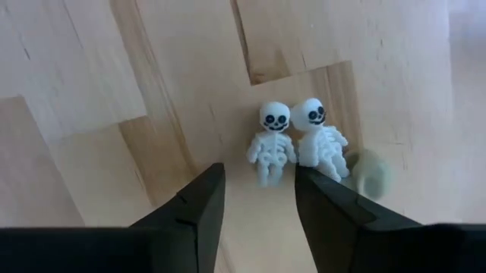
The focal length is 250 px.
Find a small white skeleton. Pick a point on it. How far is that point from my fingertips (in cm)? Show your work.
Where the fingertips would meet: at (266, 178), depth ≈ 10.9 cm
Small white skeleton: at (270, 150), depth ≈ 10.0 cm
Ahead = object depth - fingertip depth = 10.0 - 10.9 = -0.9 cm
Right of the fingertips ≈ 0.1 cm
Down from the fingertips ≈ -1.3 cm
Total distance = √(ahead² + right² + down²) = √((-0.9)² + 0.1² + (-1.3)²) = 1.6 cm
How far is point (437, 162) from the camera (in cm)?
11.8
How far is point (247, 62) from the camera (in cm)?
10.0
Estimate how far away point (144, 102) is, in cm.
10.0
